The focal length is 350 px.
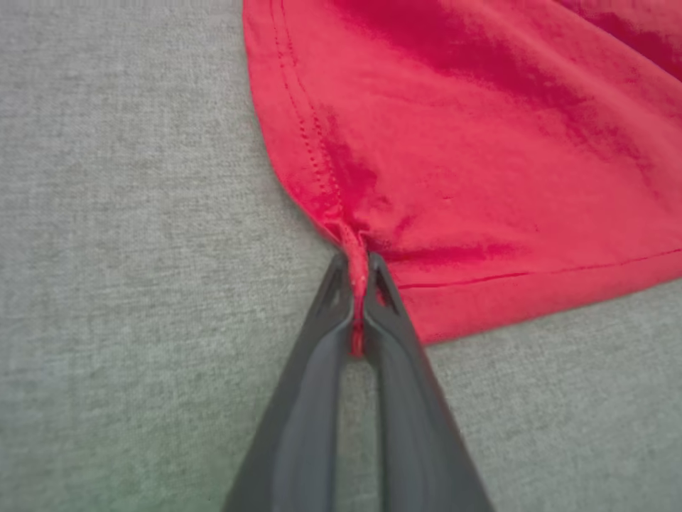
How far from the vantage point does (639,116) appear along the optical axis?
15.0 centimetres

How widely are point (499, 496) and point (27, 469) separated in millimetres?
111

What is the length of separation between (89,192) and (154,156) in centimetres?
2.0

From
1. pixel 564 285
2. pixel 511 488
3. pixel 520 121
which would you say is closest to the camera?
pixel 511 488

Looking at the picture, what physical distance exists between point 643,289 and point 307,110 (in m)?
0.142

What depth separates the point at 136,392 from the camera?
7.9cm

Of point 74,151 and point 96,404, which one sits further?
point 74,151

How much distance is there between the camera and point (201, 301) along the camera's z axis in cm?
8.9

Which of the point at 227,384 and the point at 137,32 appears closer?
the point at 227,384

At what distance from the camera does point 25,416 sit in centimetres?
7.2

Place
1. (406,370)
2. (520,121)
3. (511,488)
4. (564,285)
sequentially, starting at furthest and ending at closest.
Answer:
(520,121)
(564,285)
(511,488)
(406,370)

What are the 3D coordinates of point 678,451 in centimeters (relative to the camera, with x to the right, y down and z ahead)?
(11.3, 6.6, 10.8)

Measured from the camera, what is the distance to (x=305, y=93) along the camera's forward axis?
0.120 meters

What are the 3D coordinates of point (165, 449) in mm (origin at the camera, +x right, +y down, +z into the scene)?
(-39, 43, 77)

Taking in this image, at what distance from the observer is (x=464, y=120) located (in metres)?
0.135

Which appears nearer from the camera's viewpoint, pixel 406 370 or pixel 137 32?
pixel 406 370

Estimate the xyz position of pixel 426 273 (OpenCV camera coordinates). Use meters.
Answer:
(0.027, 0.005, 0.108)

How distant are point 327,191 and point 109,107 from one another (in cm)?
7.4

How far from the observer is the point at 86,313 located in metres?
0.082

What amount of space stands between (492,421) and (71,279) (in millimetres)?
117

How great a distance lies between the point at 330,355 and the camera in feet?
0.229

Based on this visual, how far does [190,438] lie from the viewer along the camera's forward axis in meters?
0.079

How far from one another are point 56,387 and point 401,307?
80mm
